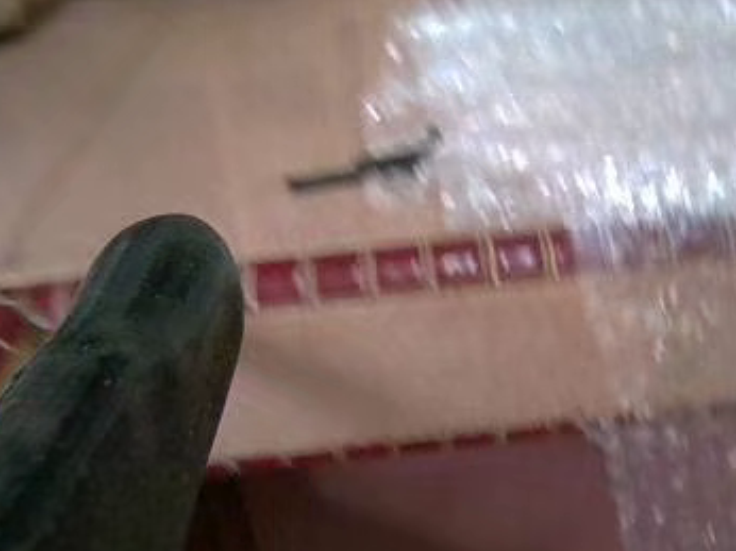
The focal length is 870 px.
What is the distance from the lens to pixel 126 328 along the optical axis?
8.0 centimetres

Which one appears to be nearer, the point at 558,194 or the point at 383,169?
the point at 558,194

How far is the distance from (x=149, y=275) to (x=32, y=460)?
2.9 centimetres

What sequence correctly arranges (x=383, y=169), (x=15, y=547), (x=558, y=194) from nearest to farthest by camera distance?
(x=15, y=547) → (x=558, y=194) → (x=383, y=169)

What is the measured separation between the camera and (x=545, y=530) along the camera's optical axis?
346mm

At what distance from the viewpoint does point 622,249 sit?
27.4 cm

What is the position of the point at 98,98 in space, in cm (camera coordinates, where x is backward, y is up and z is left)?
(-44.2, 8.8, 13.4)

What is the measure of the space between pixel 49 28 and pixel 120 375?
21.19 inches

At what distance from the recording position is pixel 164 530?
0.082 m

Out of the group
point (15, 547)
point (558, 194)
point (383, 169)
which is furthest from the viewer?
point (383, 169)

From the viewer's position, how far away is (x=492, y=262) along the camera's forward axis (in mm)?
280

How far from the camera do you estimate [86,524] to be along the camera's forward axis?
66 mm

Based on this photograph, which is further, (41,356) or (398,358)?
(398,358)

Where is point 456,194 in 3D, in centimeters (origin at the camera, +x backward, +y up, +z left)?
(-30.0, 2.8, -3.1)

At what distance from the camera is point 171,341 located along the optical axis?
82 millimetres

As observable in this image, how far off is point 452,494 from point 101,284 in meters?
0.277

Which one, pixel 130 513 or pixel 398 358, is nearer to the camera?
pixel 130 513

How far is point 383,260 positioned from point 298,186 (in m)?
0.066

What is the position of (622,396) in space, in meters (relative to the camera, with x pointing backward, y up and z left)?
(-0.292, -0.043, -0.088)

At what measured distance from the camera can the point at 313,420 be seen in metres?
0.310

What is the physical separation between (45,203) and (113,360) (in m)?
0.298

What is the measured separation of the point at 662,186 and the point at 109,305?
0.231 metres

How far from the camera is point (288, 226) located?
1.028 feet
